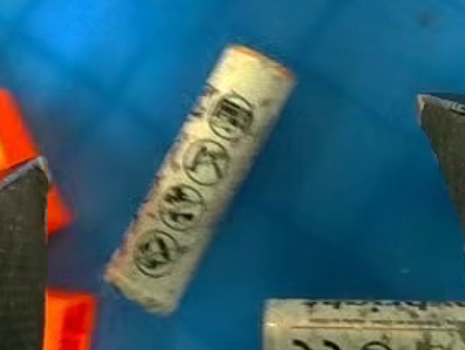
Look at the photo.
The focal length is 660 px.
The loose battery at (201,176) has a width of 14 millimeters.
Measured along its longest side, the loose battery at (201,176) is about 50 millimeters.
